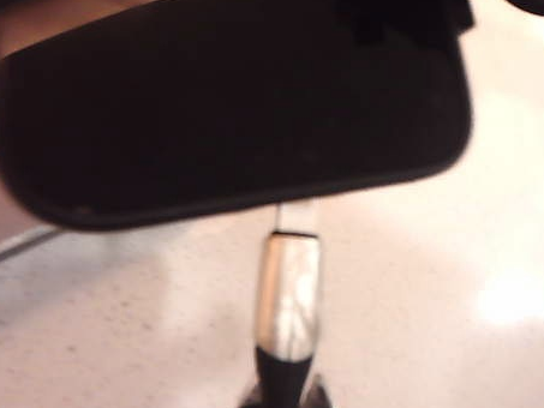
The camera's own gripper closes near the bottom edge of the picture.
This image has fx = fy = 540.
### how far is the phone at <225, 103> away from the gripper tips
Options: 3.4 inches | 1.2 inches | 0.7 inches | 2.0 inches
2.0 inches

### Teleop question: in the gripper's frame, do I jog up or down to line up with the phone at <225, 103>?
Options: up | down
up

